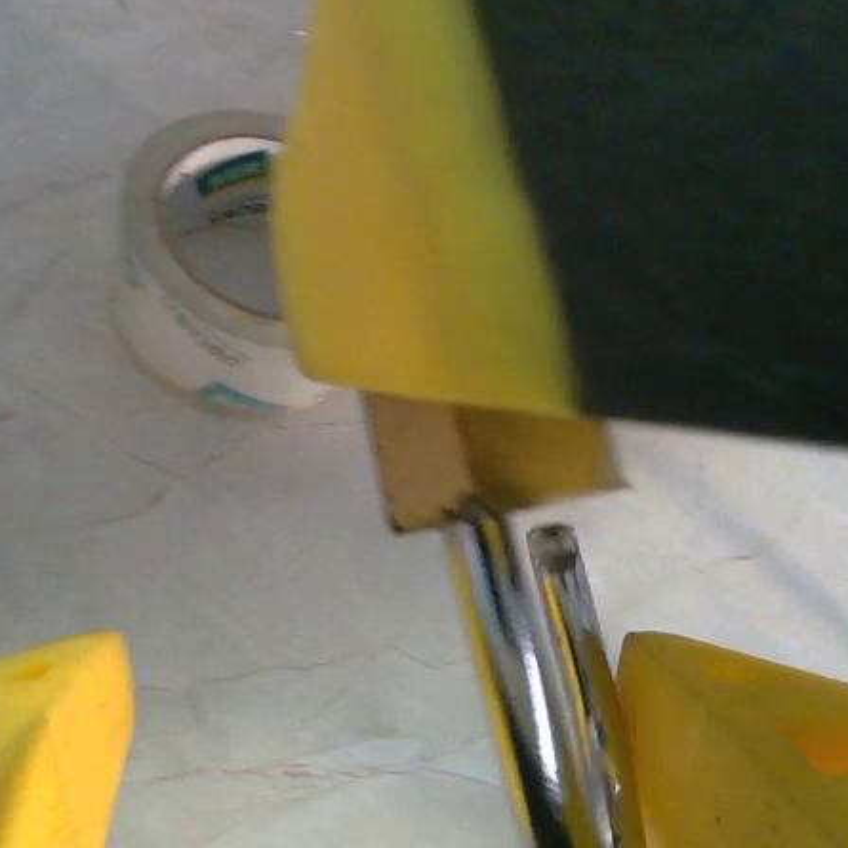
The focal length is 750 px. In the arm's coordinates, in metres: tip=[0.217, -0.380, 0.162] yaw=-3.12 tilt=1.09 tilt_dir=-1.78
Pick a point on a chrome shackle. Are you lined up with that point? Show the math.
Chrome shackle: at (523, 696)
Spot straight below the gripper: (166, 792)
Error right in the image ≈ 0.010 m
Error up in the image ≈ -0.005 m, after correcting for the viewing angle (in raw pixels, the point is above the landing spot)
Image right, in the arm's axes = (cos(yaw), sin(yaw)) = (cos(-3.12), sin(-3.12)) = (-1.000, -0.022)
Image up, in the arm's axes = (-sin(yaw), cos(yaw)) = (0.022, -1.000)
Move = error right × image right + error up × image up = 0.010 × (-1.000, -0.022) + (-0.005) × (0.022, -1.000) = (-0.010, 0.005) m
New position = tip + move = (0.217, -0.380) + (-0.010, 0.005) = (0.207, -0.375) m
Distance to move = √((-0.010)² + 0.005²) = 0.011 m
Lined up (within 0.02 m)? 0.011 < 0.02, so yes
